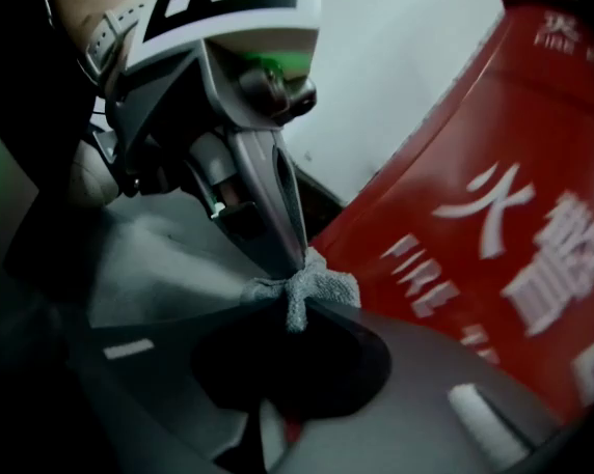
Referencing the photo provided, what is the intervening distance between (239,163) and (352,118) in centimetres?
33.0

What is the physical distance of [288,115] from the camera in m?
0.099

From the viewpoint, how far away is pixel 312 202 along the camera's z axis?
365 millimetres

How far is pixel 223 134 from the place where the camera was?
5.7 centimetres

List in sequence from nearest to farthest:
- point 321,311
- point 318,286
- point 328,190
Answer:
point 321,311
point 318,286
point 328,190

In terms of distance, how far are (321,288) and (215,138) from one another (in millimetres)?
97

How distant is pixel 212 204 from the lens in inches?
3.24

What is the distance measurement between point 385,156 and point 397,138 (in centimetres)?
5.3

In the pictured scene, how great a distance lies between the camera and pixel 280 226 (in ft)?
0.299

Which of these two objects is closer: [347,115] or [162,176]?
[162,176]

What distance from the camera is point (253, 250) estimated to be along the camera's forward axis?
0.100 metres

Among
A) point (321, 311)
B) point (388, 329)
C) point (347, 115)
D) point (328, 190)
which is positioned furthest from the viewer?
point (328, 190)

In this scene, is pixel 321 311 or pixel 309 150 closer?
pixel 321 311

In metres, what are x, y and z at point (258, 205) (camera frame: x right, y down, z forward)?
(-0.020, -0.016, 0.077)

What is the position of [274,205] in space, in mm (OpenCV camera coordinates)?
(-12, -17, 84)

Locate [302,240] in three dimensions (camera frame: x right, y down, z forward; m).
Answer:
(0.005, 0.003, 0.128)

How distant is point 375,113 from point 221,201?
0.374 meters

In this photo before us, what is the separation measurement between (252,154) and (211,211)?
0.138 feet

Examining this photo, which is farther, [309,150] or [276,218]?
[309,150]

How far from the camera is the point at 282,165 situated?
11.7 cm

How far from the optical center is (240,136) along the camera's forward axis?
5.8cm

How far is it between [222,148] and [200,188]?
2.9 cm

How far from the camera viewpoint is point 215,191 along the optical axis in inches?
3.07
